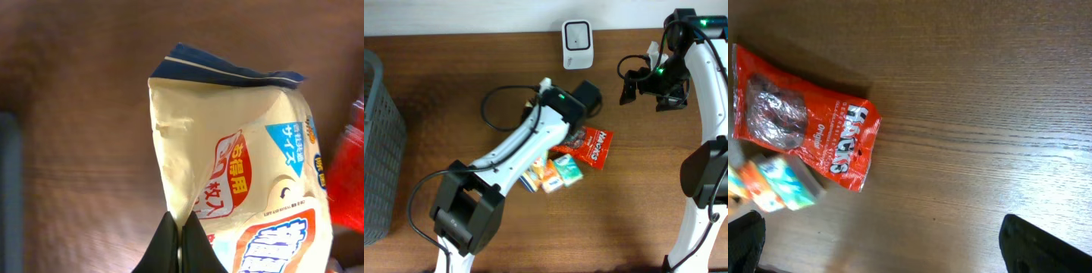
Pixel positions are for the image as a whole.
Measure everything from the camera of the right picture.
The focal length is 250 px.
How much approach distance remains between the fingertips and the red packet @ (803, 120) in cm?
15.4 centimetres
Which side would I find the red packet @ (803, 120) on relative to my fingers, left or right?
left
